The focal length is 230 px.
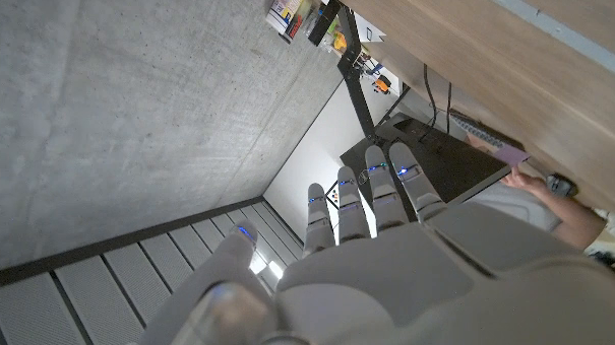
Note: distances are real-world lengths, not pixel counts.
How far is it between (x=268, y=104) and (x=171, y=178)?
841 millimetres

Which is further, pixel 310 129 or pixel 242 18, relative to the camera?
pixel 310 129

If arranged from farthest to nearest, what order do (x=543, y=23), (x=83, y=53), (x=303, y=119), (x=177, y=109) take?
(x=303, y=119)
(x=177, y=109)
(x=83, y=53)
(x=543, y=23)

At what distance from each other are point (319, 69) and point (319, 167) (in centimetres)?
108.0

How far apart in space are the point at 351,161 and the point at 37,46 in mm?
1195

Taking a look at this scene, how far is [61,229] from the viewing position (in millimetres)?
977

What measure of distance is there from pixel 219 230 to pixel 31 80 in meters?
1.55

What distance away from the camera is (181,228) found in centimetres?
171.8

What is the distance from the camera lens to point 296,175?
2857mm

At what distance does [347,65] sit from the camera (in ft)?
2.86

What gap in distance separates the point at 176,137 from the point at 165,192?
0.44 meters

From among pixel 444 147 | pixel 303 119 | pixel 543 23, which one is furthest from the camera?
pixel 303 119

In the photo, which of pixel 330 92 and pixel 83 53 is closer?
pixel 83 53

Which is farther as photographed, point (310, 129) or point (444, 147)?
point (310, 129)

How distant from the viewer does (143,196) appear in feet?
4.20

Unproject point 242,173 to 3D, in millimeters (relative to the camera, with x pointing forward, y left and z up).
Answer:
(2123, 624, -4)

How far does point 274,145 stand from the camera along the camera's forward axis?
2.34 metres

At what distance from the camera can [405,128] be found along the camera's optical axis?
1.11 m

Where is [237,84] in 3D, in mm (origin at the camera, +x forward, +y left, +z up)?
(1322, 415, 475)

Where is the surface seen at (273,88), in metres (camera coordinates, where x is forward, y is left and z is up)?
(1.669, 0.252, 0.567)

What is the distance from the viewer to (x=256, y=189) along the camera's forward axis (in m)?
2.57

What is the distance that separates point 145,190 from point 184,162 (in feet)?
0.83

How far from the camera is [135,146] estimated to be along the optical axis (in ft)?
3.34
